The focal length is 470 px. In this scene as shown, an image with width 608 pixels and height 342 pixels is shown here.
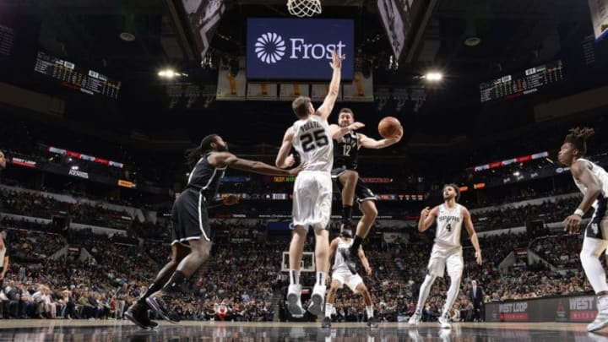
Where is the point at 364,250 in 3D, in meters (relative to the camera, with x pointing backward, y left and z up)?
(-37.41, -4.81, -6.32)

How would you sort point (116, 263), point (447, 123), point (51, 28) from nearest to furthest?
point (51, 28), point (116, 263), point (447, 123)

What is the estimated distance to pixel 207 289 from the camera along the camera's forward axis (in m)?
28.5

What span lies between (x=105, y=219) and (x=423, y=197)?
2737cm

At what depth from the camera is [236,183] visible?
4375cm

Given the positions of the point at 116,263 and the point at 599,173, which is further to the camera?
the point at 116,263

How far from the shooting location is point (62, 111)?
3572cm

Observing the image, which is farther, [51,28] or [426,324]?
[51,28]

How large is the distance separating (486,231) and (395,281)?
10.9 m

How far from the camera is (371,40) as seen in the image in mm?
20172

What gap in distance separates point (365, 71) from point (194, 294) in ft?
54.4

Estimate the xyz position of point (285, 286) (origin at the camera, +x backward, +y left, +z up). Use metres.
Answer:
(-24.50, 0.95, -6.03)

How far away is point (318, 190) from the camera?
5.13 metres

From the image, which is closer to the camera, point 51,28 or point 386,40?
point 386,40

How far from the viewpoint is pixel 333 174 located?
6.96 m

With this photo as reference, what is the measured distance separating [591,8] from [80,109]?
114 ft

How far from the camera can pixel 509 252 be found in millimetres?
31672

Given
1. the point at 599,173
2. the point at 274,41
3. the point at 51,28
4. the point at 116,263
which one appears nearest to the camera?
the point at 599,173

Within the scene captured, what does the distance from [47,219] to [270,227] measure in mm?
17215

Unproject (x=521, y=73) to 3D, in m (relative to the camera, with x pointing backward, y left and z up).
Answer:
(-26.20, -12.13, 5.42)

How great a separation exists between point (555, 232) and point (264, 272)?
63.9 ft

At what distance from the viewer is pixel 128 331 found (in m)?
5.54

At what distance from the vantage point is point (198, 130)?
38469 millimetres
